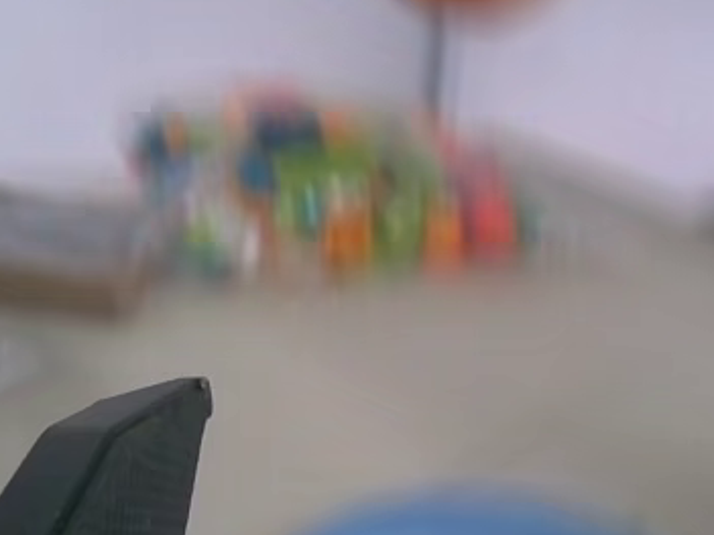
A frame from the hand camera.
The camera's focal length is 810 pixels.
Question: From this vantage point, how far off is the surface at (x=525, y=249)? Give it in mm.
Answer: 631 millimeters

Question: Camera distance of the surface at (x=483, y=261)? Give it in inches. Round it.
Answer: 25 inches

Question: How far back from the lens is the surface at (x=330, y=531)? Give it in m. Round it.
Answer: 0.32 meters

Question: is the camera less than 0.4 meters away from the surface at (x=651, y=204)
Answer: No

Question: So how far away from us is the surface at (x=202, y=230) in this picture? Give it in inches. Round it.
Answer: 22 inches

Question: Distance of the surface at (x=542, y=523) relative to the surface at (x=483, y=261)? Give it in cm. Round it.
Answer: 32 centimeters

